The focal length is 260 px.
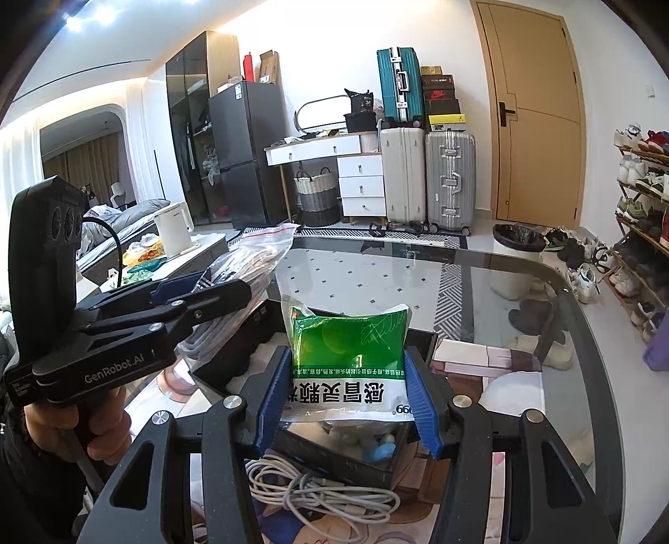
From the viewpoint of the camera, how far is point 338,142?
1.669 metres

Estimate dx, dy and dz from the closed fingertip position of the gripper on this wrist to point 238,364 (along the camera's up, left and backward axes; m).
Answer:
(-0.037, 0.109, -0.100)

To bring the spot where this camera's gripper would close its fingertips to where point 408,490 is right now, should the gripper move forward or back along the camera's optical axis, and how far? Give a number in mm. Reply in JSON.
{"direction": "forward", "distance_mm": 21}

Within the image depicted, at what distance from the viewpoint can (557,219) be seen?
5.552 feet

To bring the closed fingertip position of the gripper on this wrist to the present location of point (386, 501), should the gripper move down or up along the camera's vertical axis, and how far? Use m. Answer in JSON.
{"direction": "down", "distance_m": 0.100}

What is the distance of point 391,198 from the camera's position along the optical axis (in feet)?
5.804

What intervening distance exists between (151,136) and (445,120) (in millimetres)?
3388

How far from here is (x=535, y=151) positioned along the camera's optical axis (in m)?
1.483

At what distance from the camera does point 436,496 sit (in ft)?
0.460

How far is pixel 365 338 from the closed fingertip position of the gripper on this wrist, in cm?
1.8

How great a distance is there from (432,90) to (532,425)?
2.016 m

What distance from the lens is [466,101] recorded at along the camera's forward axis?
1505 mm

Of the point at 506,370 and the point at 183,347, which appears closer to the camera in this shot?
the point at 183,347

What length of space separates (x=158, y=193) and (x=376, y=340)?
3.765m

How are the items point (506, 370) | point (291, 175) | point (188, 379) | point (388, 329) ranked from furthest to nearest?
point (291, 175) → point (188, 379) → point (506, 370) → point (388, 329)

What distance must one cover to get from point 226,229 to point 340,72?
1.919 metres

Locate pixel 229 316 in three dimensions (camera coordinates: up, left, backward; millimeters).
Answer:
(-17, 75, -150)

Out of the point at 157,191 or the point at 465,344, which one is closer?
the point at 465,344

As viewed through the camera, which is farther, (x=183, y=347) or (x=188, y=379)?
(x=188, y=379)

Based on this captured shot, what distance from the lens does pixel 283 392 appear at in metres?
0.099

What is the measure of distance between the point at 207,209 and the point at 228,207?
46.2 centimetres

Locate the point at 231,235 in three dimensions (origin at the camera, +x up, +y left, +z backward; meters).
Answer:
(0.527, 1.128, -2.272)

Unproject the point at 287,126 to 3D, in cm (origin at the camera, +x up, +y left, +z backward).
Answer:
(160.1, 59.3, -210.4)

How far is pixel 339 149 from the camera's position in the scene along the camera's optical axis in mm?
1693

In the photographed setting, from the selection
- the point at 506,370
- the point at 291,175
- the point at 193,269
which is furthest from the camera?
the point at 291,175

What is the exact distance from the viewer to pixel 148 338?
0.274 ft

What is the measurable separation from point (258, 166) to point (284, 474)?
7.535ft
